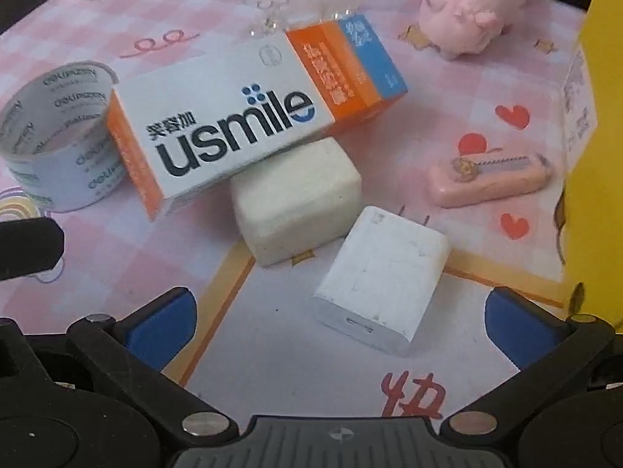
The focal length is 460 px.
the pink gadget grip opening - 26 millimetres.
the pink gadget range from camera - 230 millimetres.
